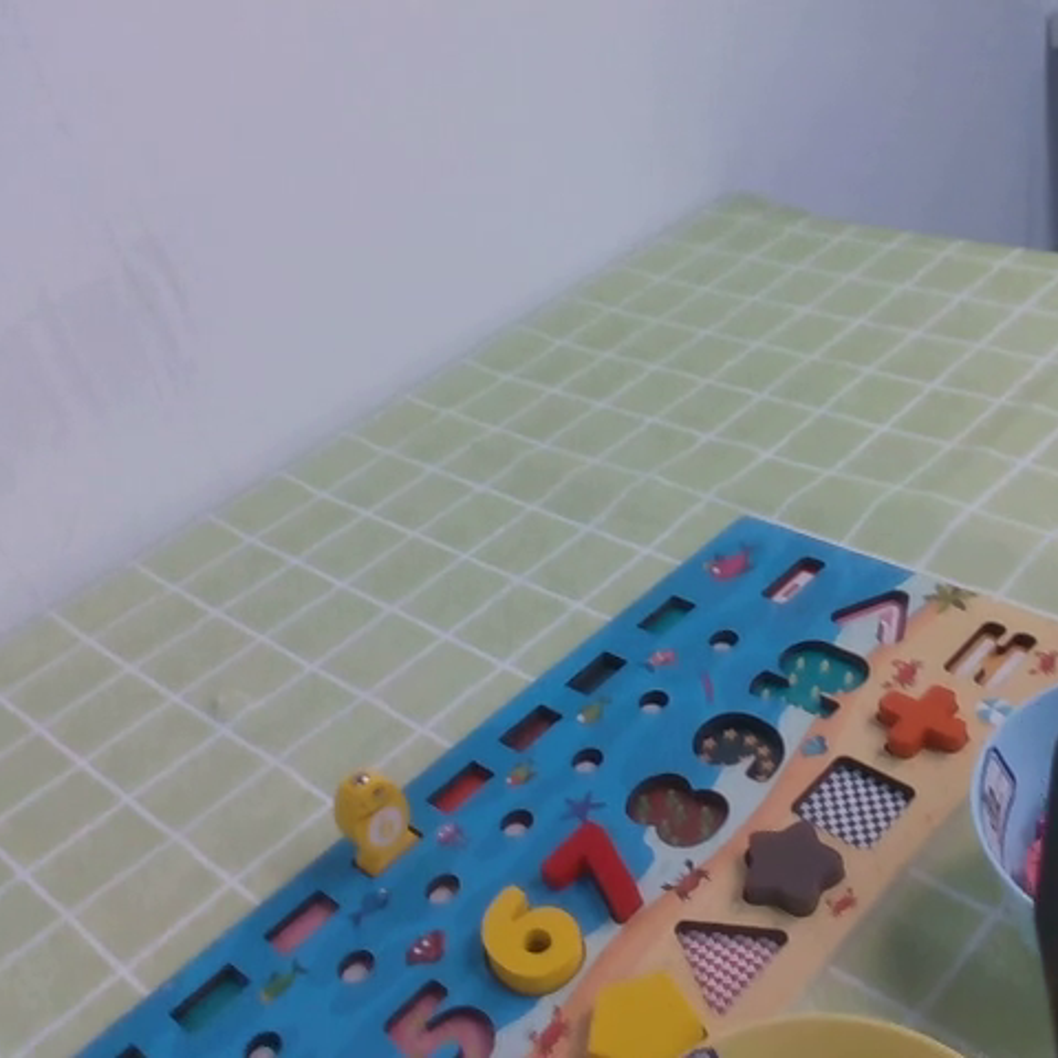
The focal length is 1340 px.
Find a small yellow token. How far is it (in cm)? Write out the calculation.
Location: (644, 1019)
Edge pixels: (594, 1015), (695, 1015)
Size in the image = 695 - 594 = 101 px
Actual size ≈ 3.1 cm
Distance from the camera = focal length * actual size / size in the image = 1340 * 3.1 / 101 = 41.1 cm
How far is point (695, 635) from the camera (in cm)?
56.3
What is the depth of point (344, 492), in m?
0.746
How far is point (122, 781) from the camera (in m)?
0.580
